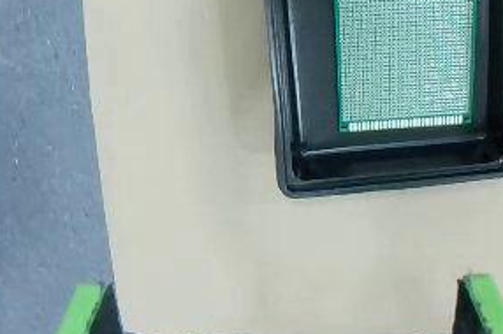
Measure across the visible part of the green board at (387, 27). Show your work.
Physical size ≈ 8.0 cm
Edge pixels: (336, 29), (475, 25)
Size in pixels = √((475 − 336)² + (29 − 25)²) = 139 px
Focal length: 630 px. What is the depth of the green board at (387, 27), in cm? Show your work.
Depth = focal length × physical size ÷ size in pixels = 630 × 8.0 ÷ 139 = 36.3 cm
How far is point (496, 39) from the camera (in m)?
0.337
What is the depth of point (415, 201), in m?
0.395
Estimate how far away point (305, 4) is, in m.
0.343
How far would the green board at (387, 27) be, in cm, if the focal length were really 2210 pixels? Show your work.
Depth = focal length × physical size ÷ size in pixels = 2210 × 8.0 ÷ 139 = 127.2 cm
